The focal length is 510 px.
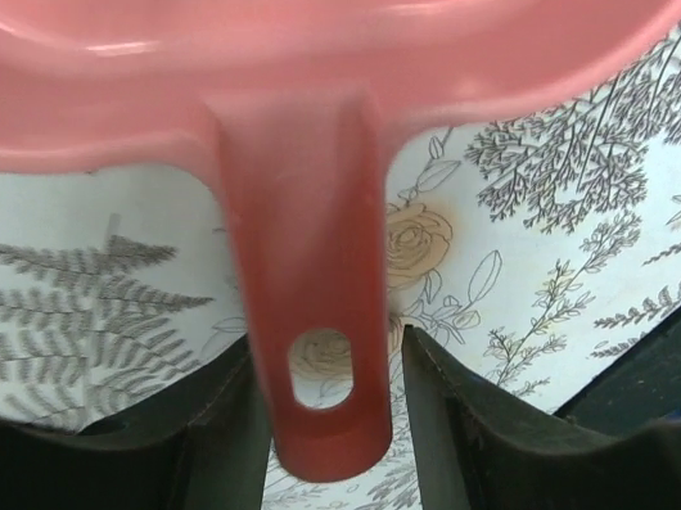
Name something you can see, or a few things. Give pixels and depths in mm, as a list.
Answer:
- dustpan (305,53): 96 mm

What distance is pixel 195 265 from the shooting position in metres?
0.130

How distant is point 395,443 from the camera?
20.9 cm

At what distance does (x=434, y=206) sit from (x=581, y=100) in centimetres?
4.2

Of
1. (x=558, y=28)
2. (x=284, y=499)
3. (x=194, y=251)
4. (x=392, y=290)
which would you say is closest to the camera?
(x=558, y=28)

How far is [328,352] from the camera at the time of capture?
161 mm

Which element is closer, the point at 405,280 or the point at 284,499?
the point at 405,280

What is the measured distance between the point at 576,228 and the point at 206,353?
115 millimetres

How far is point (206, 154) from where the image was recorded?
0.083 metres

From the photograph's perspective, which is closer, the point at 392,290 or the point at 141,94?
the point at 141,94

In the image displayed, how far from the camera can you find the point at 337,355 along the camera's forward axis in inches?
6.43

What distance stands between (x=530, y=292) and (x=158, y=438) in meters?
0.127

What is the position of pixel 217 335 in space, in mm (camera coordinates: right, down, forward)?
(-36, 24, 148)

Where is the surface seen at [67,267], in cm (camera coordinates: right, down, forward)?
(-6.7, 0.3, 12.3)

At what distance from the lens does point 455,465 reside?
0.249ft

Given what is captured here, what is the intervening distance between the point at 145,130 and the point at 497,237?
0.320 ft

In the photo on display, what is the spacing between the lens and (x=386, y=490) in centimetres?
23.7

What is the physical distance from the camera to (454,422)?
0.080m
